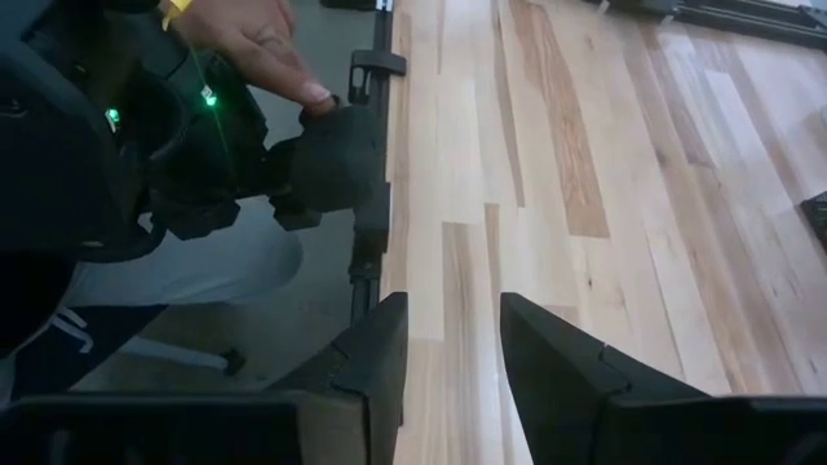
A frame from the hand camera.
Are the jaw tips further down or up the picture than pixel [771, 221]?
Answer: down
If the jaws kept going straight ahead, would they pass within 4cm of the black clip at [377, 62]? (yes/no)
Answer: no
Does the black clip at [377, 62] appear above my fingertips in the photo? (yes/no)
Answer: yes
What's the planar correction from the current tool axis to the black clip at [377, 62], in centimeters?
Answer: 5.2cm left, then 7.1cm up
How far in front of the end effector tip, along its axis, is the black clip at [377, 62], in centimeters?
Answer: 40.3cm
